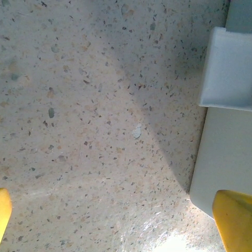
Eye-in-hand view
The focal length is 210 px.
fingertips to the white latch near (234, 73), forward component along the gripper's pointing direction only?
Approximately 70 mm.
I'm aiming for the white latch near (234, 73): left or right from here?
Right.
